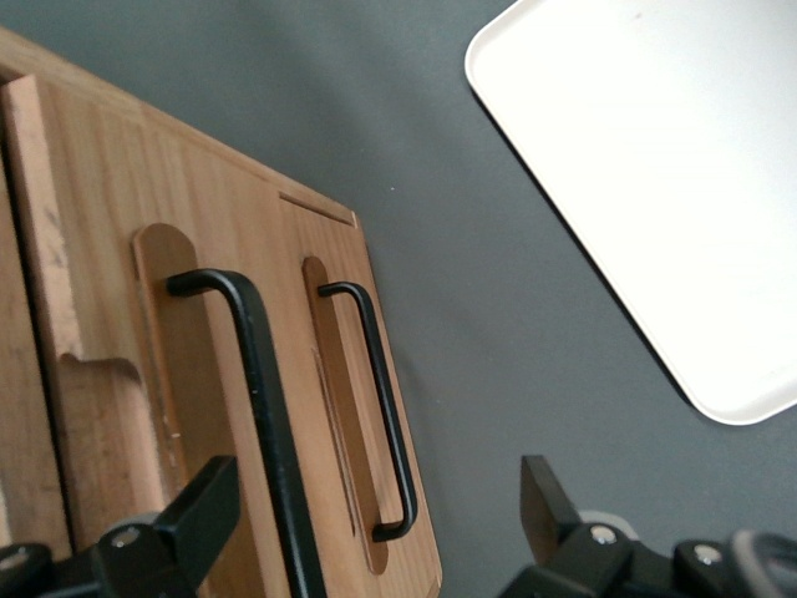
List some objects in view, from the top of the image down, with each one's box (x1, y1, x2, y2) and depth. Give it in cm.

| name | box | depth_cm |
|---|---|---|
| white tray | [466, 0, 797, 425] | 37.2 |
| wooden cabinet | [0, 34, 441, 598] | 15.8 |

